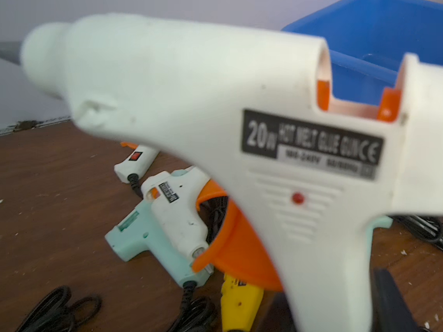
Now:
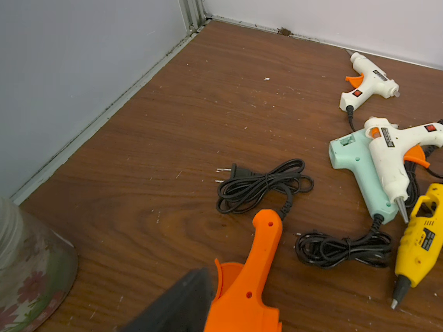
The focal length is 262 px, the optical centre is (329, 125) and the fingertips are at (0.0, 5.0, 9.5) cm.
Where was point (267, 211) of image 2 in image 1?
out of view
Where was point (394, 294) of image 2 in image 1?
out of view
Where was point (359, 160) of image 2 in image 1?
[147, 236]
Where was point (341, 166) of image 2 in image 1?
[133, 254]
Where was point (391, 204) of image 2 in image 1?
[193, 263]
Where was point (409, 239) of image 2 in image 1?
[225, 286]
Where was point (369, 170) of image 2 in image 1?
[162, 239]
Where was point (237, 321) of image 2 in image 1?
out of view
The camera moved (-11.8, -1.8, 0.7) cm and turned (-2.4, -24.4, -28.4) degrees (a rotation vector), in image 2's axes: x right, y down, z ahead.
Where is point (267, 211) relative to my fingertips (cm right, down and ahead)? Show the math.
Match in image 1: out of view, so can't triangulate
Depth ≈ 25.5 cm
Right of the camera ≈ -6.1 cm
Down from the camera ≈ 7.8 cm
From the fingertips = (right, down, depth) - fingertips = (-6.1, 7.8, 25.5) - (0.0, 5.0, 9.5) = (-6.1, 2.8, 16.0) cm
Would the fingertips close on that exact spot? no
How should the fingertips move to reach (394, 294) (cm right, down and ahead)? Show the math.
Match in image 1: out of view, so can't triangulate
Depth ≈ 23.8 cm
Right of the camera ≈ 5.8 cm
Down from the camera ≈ 14.3 cm
From the fingertips = (right, down, depth) - fingertips = (5.8, 14.3, 23.8) - (0.0, 5.0, 9.5) = (5.8, 9.3, 14.3) cm
Would the fingertips close on that exact spot? no
